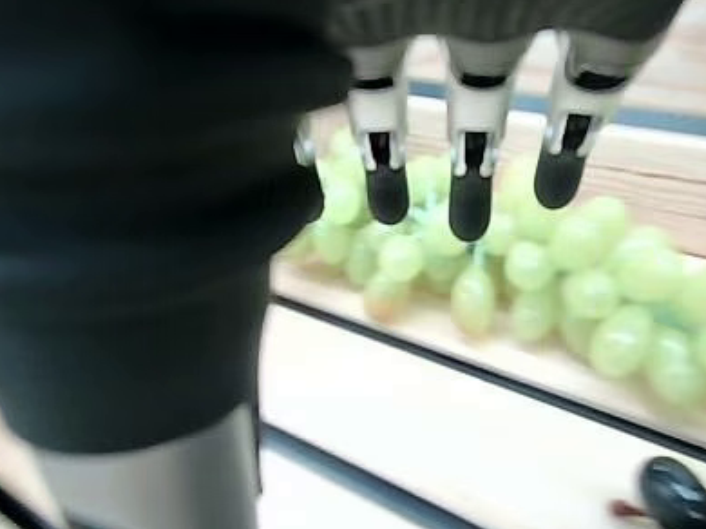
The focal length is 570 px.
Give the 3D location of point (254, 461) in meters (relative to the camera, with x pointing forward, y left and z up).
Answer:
(0.078, 0.014, -0.028)

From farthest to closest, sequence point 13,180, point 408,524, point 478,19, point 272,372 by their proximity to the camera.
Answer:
point 272,372
point 408,524
point 478,19
point 13,180

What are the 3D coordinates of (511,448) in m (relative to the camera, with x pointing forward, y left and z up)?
(0.220, -0.064, -0.074)

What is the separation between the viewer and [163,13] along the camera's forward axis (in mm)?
53

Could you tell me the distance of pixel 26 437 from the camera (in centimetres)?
6.9

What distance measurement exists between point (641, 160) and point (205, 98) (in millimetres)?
290

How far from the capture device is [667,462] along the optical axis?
161 mm

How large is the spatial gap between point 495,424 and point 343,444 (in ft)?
0.216

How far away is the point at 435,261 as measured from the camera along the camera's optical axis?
0.290m

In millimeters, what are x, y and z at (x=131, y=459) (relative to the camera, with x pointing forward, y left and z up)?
(68, 27, -23)

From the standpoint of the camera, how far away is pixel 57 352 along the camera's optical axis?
62mm

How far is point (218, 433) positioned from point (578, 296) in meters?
0.196

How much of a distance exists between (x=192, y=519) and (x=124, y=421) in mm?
18

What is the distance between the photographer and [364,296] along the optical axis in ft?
1.008

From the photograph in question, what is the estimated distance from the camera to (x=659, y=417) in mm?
216

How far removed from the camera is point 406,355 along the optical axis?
0.905 feet

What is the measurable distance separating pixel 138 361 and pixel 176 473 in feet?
0.054

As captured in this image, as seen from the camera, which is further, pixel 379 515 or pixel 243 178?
pixel 379 515

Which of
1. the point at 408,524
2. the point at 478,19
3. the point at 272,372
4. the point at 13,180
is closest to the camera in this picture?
the point at 13,180

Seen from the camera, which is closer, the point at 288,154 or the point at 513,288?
the point at 288,154

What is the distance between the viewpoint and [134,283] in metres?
0.060

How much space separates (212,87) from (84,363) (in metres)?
0.032

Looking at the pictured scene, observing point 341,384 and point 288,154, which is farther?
point 341,384
